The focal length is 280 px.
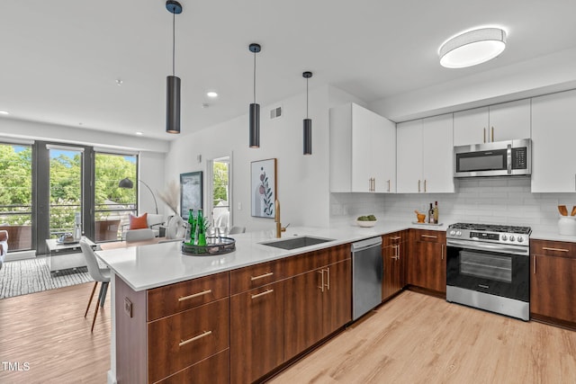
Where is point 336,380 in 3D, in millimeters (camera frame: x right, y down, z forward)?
(336, 1319, 1966)

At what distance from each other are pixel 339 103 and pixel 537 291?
2.92 meters

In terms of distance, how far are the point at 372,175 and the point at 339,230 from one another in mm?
871

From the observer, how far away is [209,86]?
3561mm

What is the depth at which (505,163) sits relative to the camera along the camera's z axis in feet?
10.4

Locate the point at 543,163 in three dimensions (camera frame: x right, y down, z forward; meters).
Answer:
(2.69, -0.30, 2.97)

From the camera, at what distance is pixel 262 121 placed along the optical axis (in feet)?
14.2

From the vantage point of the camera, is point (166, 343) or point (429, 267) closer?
point (166, 343)

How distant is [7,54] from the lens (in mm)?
2709

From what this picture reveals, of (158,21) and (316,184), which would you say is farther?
(316,184)

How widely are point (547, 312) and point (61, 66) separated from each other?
18.2 feet

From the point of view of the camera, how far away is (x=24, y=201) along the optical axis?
556 cm

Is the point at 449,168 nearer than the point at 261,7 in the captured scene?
No

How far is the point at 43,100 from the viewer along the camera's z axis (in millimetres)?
4039

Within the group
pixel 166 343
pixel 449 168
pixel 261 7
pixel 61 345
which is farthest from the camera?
pixel 449 168

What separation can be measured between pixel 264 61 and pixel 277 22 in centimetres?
67

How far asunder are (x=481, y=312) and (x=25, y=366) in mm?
4191

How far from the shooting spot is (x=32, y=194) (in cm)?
563

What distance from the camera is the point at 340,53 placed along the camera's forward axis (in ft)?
9.02

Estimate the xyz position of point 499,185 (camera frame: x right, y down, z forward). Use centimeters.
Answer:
(264, -8, 353)

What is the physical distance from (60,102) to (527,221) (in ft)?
21.1

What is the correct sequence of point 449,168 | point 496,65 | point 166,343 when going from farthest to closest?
point 449,168 > point 496,65 > point 166,343

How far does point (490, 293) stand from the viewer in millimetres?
3016
